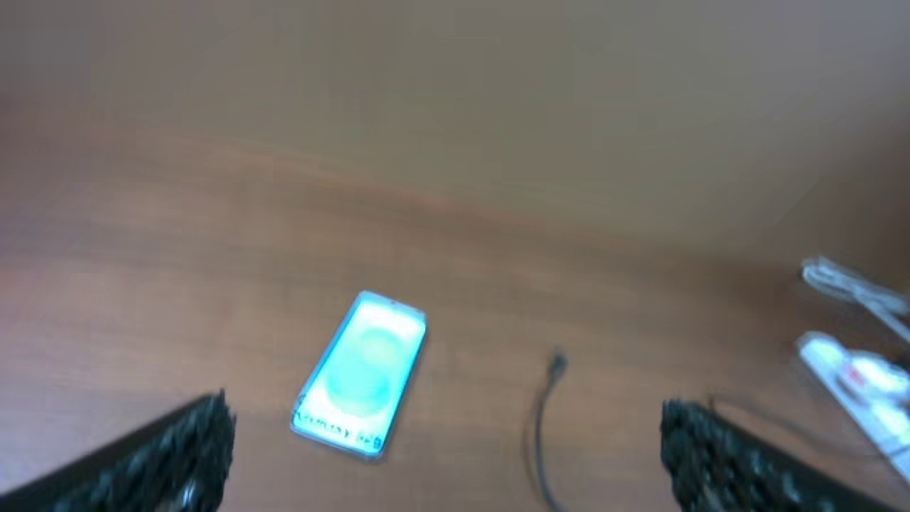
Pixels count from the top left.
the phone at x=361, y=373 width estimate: 7.1 cm
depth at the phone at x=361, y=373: 36.5 cm
